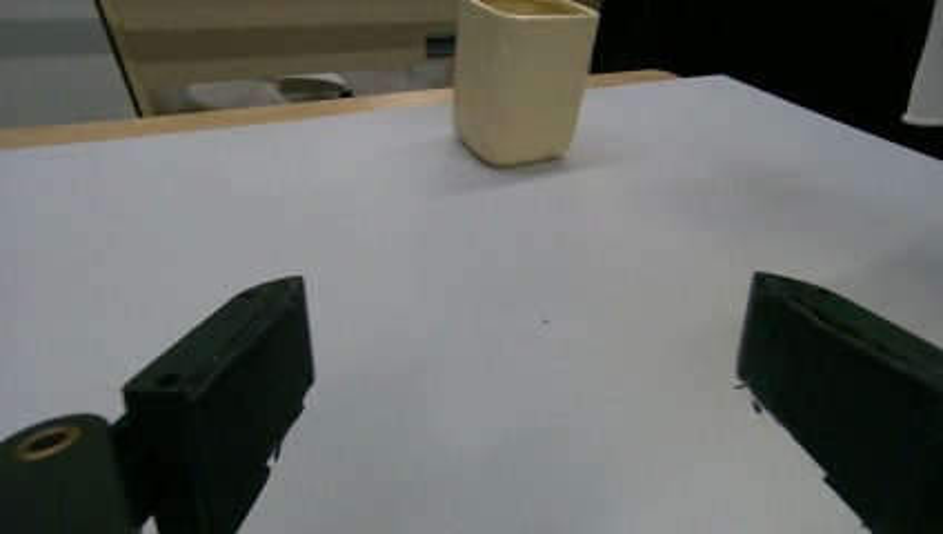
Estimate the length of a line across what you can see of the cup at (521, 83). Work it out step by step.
Physical size: about 9.6 cm
Edge pixels: (454, 83), (583, 83)
Apparent size = 583 - 454 = 129 px
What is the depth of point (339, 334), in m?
0.231
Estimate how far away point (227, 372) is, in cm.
6.4
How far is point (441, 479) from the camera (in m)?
0.179
